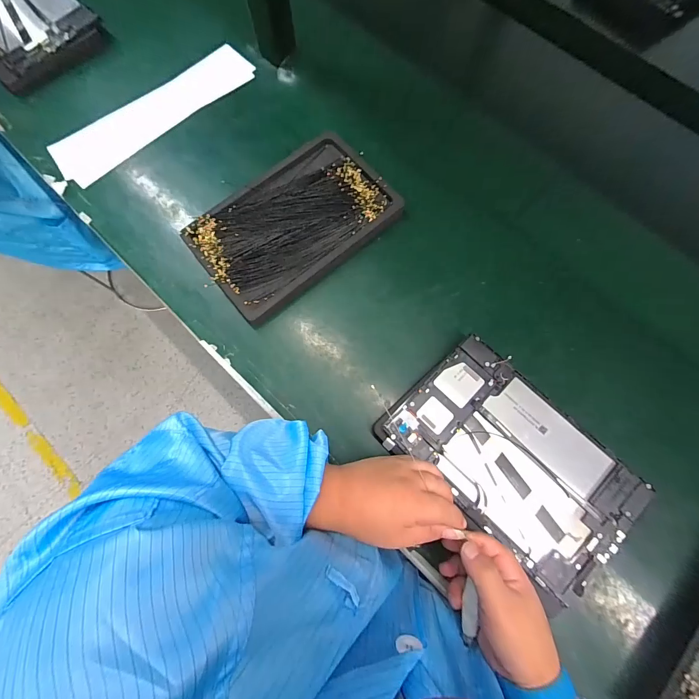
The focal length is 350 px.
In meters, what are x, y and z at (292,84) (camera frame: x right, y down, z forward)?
(-0.085, -0.390, 0.514)

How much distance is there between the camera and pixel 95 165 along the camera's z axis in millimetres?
481

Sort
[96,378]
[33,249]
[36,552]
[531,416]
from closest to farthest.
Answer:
[36,552] → [531,416] → [33,249] → [96,378]

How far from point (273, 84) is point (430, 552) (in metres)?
0.651

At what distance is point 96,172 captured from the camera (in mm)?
481

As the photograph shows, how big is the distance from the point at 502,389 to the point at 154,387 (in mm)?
1149

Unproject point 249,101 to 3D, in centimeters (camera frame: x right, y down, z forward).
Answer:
(-14.7, -36.6, 51.4)

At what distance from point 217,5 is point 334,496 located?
2.550 ft

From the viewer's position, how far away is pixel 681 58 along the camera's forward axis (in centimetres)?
103.4

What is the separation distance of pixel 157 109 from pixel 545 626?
29.15 inches

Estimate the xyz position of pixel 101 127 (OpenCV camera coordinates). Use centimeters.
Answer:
(-35.1, -31.4, 49.5)

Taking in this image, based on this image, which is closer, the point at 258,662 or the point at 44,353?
the point at 258,662

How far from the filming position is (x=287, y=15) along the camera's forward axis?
470 mm

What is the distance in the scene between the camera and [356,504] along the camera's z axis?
287 millimetres

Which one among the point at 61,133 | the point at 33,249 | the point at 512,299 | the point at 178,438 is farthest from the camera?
the point at 33,249

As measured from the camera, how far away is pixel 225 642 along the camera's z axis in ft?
0.554

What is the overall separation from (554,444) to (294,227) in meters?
0.385

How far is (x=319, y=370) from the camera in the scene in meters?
0.415

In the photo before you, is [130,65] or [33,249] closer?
[130,65]

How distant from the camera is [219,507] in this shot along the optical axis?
0.246 metres

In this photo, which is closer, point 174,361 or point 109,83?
point 109,83

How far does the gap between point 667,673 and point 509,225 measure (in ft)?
1.588

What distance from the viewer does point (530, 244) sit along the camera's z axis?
441 mm
